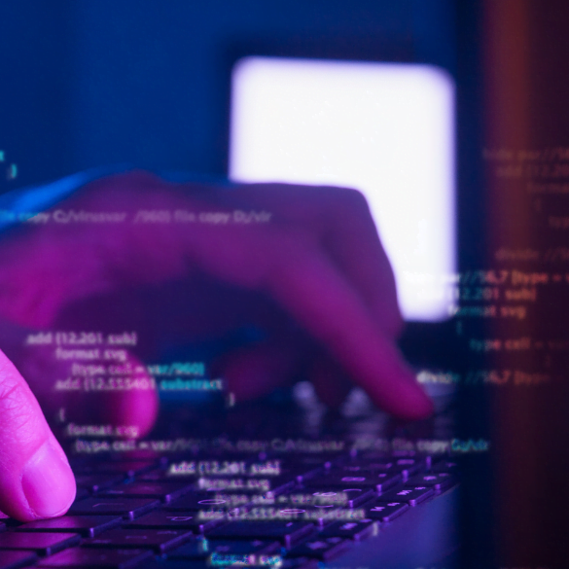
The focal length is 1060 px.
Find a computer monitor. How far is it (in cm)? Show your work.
Pixel: (362, 154)
Edges: (252, 56), (455, 290)
Span in the image = √((455 − 252)² + (290 − 56)²) = 310 px
True span ≈ 32.0 cm
Depth = focal length × true span ÷ span in the image = 1060 × 32.0 ÷ 310 = 109.4 cm
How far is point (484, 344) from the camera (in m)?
0.892
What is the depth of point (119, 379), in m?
0.950
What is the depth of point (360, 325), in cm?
112.2
